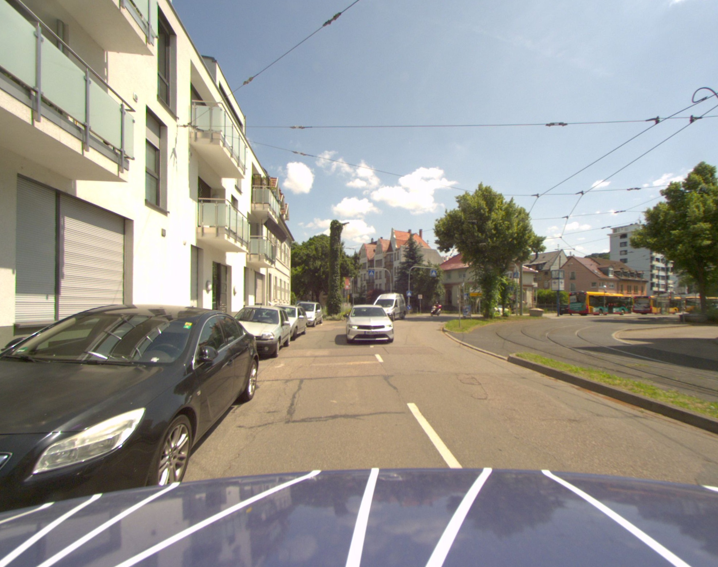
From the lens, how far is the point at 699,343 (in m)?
14.9

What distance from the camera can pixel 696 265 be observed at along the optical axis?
2853 cm

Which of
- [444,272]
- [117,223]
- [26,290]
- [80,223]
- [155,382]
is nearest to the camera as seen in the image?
[155,382]

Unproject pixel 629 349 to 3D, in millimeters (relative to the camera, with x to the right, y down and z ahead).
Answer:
(10370, 2526, 12038)

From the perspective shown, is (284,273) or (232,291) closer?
(232,291)

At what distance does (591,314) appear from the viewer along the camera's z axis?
4097cm

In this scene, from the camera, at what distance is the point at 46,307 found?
620 centimetres

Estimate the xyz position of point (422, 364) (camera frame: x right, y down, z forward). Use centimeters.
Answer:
(176, 221, 886)

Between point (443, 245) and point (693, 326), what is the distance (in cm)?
2122

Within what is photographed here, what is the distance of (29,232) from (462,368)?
29.9 ft

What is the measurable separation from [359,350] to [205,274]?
6.44 m

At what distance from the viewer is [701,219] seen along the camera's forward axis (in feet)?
85.7

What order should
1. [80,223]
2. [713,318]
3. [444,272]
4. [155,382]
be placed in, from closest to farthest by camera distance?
1. [155,382]
2. [80,223]
3. [713,318]
4. [444,272]

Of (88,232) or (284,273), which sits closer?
(88,232)

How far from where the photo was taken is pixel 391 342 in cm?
1373

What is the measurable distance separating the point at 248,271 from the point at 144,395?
16.8 metres

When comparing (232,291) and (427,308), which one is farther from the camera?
(427,308)

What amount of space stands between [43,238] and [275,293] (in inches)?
799

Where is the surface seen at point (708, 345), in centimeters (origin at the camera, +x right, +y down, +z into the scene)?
(1619, 285, 1438)

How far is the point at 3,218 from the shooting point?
5.31 meters

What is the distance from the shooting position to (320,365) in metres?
8.77

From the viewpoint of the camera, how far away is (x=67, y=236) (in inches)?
266

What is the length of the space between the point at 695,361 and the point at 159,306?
1623cm
